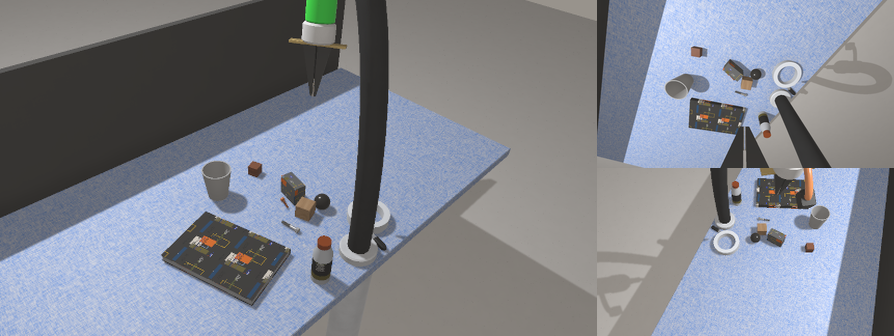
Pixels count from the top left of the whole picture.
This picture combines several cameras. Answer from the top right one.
- From fingertips to the block at 696,52, what's the distance (mm)?
- My estimate: 321 millimeters.
- From fingertips to the ball at 756,74, what's the distance (mm)?
- My estimate: 270 millimeters.
- From fingertips to the box at 733,70, what's the distance (mm)?
- My estimate: 251 millimeters.
- From fingertips to the roll of tape at 792,81, what's the distance (mm)?
- My estimate: 358 millimeters.
- From fingertips to the bottle at 764,124, what's the distance (mm)?
- My estimate: 332 millimeters.
- From fingertips to the cup at 678,87, what's the distance (mm)?
- My estimate: 372 millimeters.
- Range to the cube at 746,83 (mm)?
- 433 millimeters, roughly.
- What distance is the bolt at 741,93 from the robot's fingertips (mm)?
- I'd put it at 320 millimeters.
